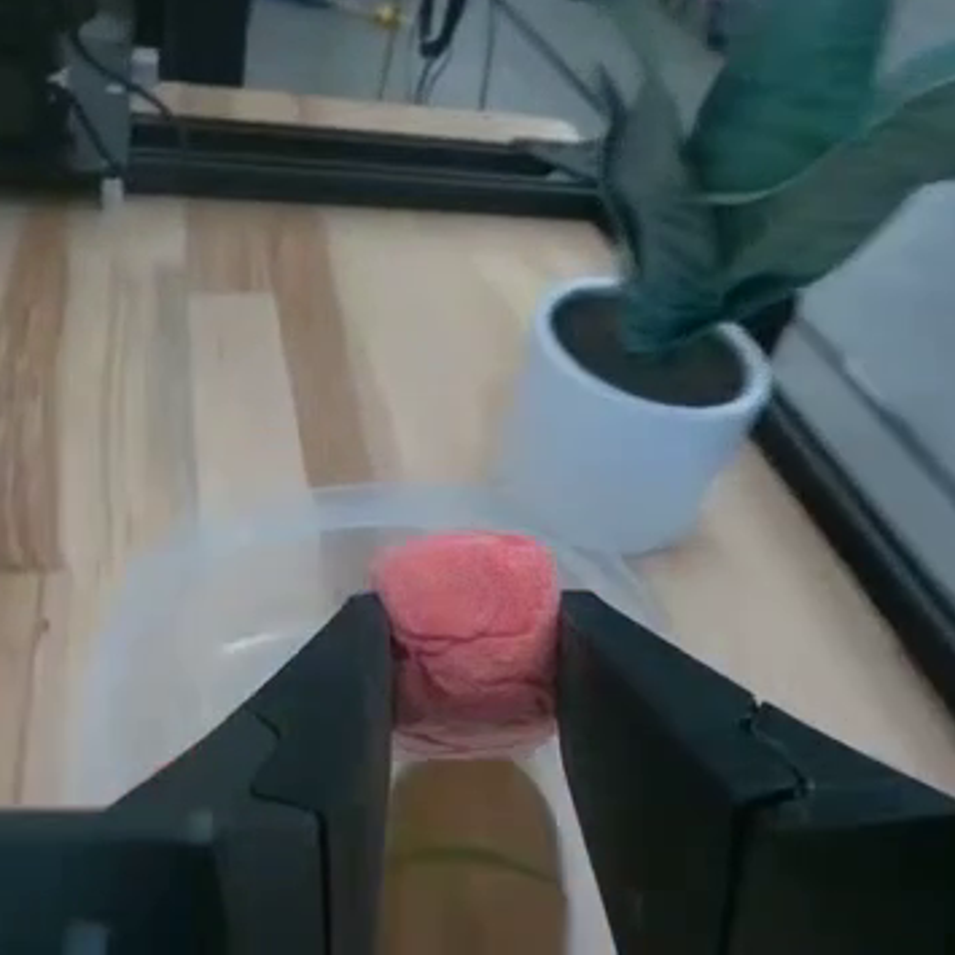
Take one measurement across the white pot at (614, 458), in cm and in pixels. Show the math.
Actual span: about 8.6 cm
Opposite edges: (518, 383), (727, 462)
Span in pixels = sqrt((727 - 518)^2 + (462 - 383)^2) = 223 px
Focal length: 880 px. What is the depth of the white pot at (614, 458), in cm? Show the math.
Depth = focal length * actual span / span in pixels = 880 * 8.6 / 223 = 33.9 cm
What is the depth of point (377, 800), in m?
0.083
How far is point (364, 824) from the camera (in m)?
0.076
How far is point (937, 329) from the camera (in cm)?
261.8
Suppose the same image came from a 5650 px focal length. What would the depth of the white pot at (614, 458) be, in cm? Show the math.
Depth = focal length * actual span / span in pixels = 5650 * 8.6 / 223 = 217.9 cm
